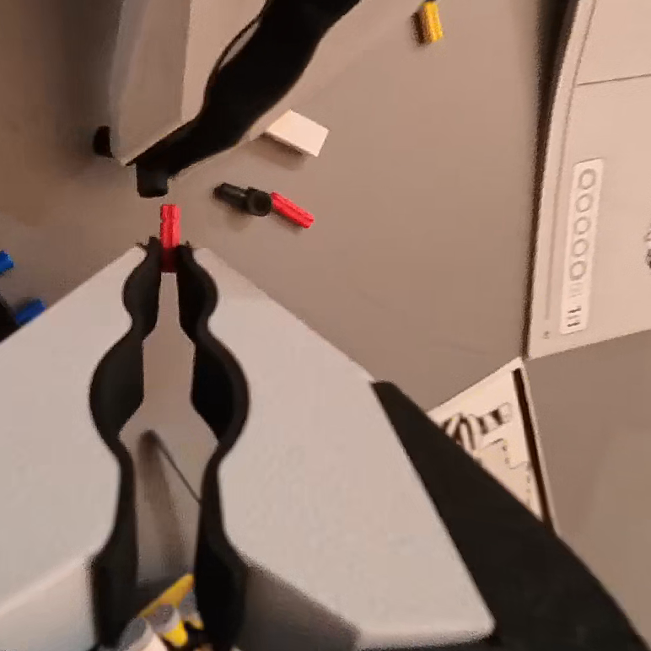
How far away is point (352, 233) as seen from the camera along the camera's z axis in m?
0.219

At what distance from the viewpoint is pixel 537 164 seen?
0.248m

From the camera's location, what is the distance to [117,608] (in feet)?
0.241

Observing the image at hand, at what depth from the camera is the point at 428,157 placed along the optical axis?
0.225 meters

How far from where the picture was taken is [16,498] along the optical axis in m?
0.071

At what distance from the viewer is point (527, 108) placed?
0.239 m
